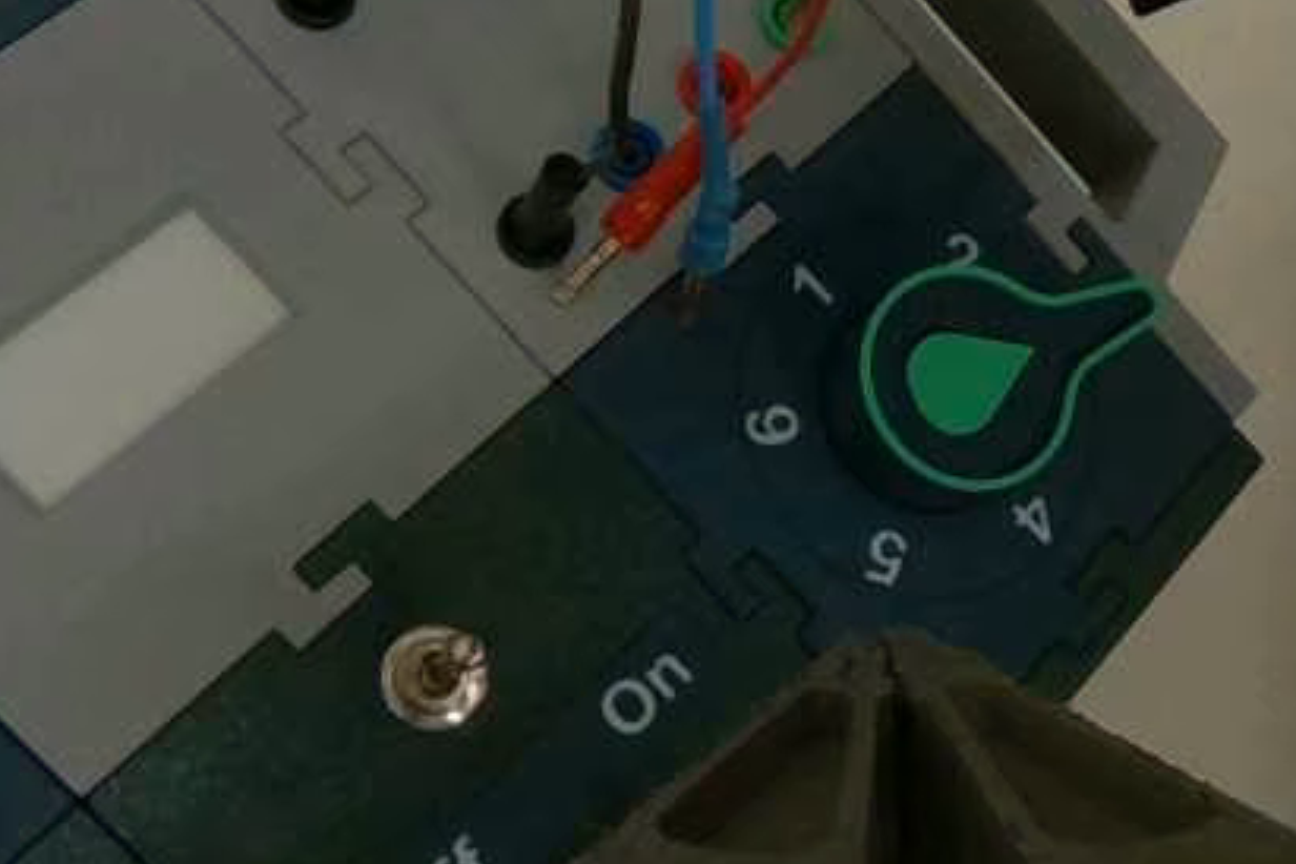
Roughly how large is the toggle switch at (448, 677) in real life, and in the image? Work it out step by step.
Real size ≈ 1.7 cm
Edges: (379, 677), (490, 677)
Size in pixels = 490 − 379 = 111 px
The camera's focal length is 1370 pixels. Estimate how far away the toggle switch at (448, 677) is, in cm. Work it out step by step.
Distance = focal length × real size ÷ size in pixels = 1370 × 1.7 ÷ 111 = 21.0 cm
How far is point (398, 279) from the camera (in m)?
0.23
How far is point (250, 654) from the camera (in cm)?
21.6
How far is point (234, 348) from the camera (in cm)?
22.3
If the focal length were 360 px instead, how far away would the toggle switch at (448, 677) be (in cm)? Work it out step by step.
Distance = focal length × real size ÷ size in pixels = 360 × 1.7 ÷ 111 = 5.5 cm
